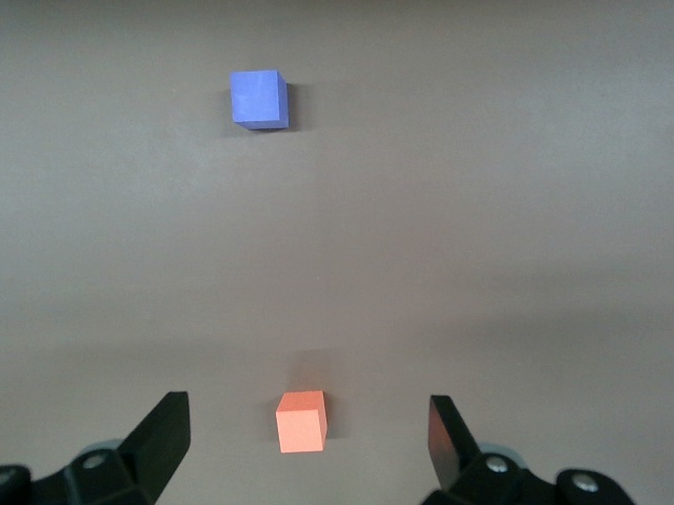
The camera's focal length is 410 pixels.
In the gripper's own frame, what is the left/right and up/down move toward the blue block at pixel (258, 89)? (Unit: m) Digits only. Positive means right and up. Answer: (-0.086, 0.222)
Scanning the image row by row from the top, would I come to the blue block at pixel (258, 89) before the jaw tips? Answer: yes
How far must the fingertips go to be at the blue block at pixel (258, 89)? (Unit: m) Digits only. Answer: 0.436
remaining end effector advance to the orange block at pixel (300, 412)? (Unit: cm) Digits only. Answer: 38.2
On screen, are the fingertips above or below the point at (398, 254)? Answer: below
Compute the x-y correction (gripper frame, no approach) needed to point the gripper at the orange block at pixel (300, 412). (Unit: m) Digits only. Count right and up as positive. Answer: (-0.040, -0.207)
